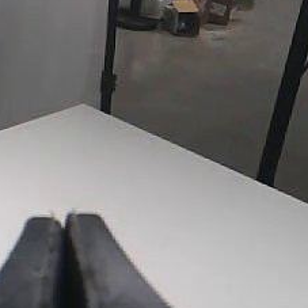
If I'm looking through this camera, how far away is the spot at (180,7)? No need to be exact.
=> Somewhere near 3.7 meters.
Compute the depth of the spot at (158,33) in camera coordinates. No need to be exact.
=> About 3.8 meters.
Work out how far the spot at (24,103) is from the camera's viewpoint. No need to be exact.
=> About 1.2 meters.
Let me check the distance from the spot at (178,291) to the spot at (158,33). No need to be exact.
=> 3.3 meters or so.
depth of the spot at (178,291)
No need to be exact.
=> 0.7 meters or so.
